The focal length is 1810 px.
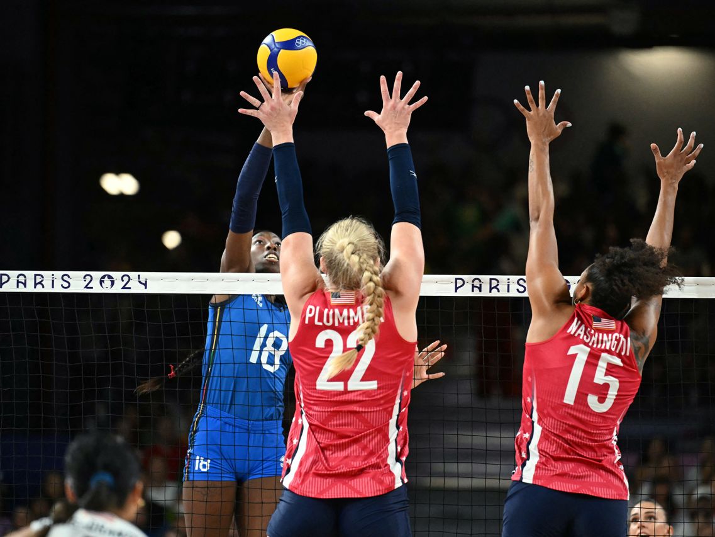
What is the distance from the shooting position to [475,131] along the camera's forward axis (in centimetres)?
2333

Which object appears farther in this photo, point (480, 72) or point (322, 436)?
point (480, 72)

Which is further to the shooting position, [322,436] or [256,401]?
[256,401]

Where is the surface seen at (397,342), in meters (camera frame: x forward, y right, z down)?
(7.41, 0.16, 0.30)

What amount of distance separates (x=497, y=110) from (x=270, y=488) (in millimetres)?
13206

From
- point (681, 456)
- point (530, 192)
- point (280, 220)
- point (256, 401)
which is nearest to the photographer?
point (530, 192)

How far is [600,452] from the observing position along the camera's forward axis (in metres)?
8.09

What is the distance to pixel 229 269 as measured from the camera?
11.2m

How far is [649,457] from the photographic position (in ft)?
58.6

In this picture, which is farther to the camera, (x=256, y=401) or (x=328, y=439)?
(x=256, y=401)

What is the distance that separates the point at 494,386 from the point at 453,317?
1.31 m

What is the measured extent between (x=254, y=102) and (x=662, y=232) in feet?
8.16

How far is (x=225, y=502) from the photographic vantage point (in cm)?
1055

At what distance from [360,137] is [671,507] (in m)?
8.59

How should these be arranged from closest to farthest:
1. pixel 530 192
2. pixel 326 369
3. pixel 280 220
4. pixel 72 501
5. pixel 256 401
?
pixel 72 501 → pixel 326 369 → pixel 530 192 → pixel 256 401 → pixel 280 220

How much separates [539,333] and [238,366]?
3.19 meters

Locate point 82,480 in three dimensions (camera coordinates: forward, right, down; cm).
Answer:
(582, -88, 68)

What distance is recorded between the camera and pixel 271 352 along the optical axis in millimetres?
11083

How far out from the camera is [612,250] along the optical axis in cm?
844

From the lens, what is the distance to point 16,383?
72.0 ft

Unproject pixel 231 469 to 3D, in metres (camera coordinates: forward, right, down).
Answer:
(10.63, -0.74, 1.18)

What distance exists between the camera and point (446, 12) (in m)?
23.1

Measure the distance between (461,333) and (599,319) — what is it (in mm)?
14668
